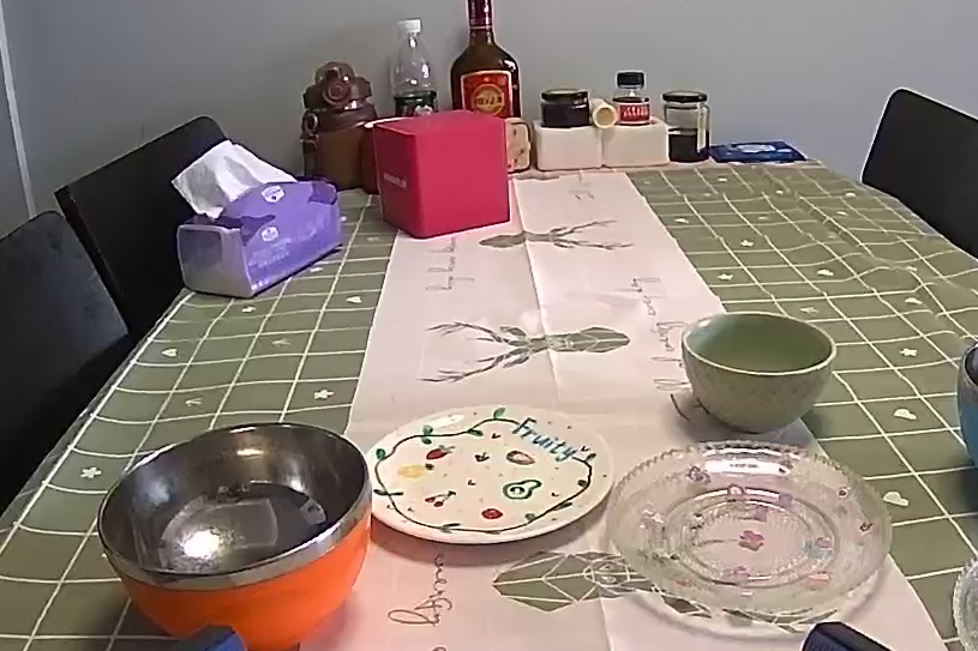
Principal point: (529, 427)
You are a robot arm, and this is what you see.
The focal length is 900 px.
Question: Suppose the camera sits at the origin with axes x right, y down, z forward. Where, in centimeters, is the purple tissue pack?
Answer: [-24.3, -19.0, 85.0]

